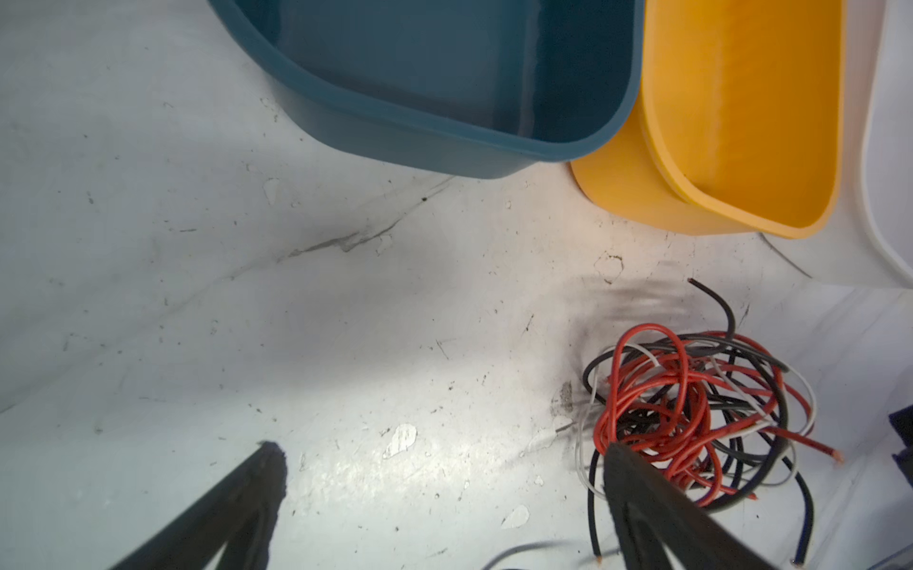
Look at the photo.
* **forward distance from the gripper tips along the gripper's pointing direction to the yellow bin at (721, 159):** 19.2 cm.
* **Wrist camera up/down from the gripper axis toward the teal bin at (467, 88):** Up.
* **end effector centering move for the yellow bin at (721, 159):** Right: 21.0 cm, up: 5.6 cm.
